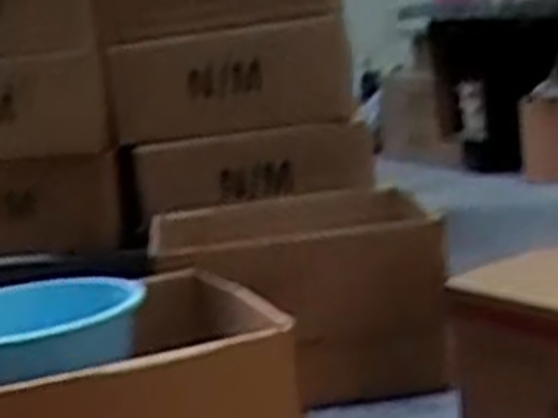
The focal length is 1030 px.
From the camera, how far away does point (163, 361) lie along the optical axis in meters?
1.41

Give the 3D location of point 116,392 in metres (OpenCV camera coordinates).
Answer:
(-0.221, 0.250, 1.387)

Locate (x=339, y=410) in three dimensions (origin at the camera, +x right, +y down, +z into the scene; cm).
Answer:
(12.5, 41.7, 214.3)

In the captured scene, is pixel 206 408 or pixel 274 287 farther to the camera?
pixel 274 287

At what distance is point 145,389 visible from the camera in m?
1.40

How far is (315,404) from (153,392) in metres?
0.83

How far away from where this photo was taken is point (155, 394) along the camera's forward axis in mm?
1405

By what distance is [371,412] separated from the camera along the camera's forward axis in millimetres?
2146

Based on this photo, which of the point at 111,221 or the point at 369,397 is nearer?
the point at 369,397

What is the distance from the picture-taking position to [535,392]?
1.60 metres

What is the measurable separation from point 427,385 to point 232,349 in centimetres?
84.1

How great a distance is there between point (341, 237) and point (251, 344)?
23.49 inches

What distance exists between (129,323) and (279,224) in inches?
44.80

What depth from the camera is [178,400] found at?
141.9 cm

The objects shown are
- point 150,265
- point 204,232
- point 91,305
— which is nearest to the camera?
point 91,305

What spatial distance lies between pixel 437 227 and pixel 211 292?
0.54 meters

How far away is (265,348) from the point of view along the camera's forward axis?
4.748 feet

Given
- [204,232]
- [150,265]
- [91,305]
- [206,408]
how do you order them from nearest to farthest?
[206,408] → [91,305] → [150,265] → [204,232]

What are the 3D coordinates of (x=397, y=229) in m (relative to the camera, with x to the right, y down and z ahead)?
(0.238, 0.042, 2.117)

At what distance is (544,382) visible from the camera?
157.4 centimetres

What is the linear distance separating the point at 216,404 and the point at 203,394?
0.03 meters

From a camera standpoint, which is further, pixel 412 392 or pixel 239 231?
pixel 239 231

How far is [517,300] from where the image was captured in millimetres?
1701
